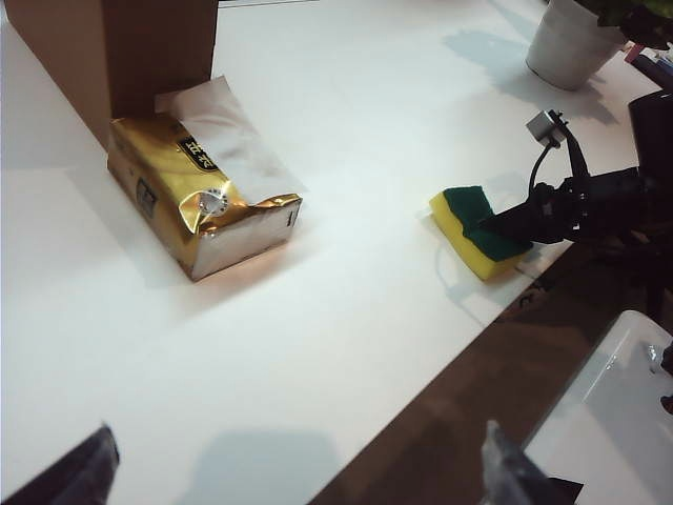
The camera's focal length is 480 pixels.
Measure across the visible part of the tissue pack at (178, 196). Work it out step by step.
Actual span ~ 15.1 cm
Edges: (108, 152), (265, 250)
Span in the image = sqrt((265 - 108)**2 + (250 - 152)**2) = 185 px
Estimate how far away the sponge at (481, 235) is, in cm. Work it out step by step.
Actual span ~ 10.6 cm
Edges: (442, 192), (511, 267)
Span in the image = sqrt((511 - 442)**2 + (267 - 192)**2) = 102 px
Distance = focal length * actual span / span in the image = 480 * 10.6 / 102 = 49.9 cm
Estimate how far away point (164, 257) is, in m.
0.39
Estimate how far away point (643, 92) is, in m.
1.03
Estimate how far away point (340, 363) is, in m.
0.38
